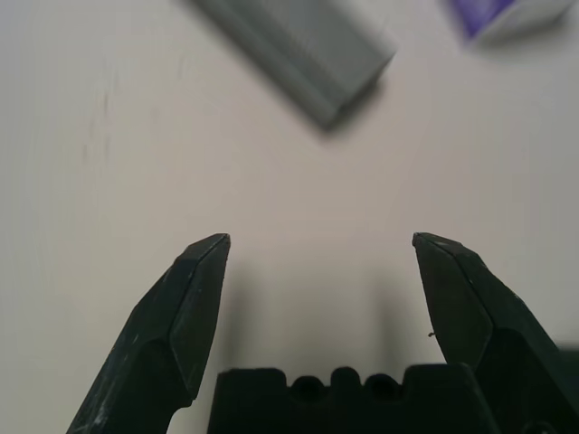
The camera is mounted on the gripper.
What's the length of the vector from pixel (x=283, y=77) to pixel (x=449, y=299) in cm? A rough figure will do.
14
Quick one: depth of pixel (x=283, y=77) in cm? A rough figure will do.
18
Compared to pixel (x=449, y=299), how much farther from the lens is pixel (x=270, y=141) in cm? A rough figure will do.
10
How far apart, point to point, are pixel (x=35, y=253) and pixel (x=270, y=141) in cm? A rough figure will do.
12
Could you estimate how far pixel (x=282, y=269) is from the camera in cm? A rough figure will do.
18
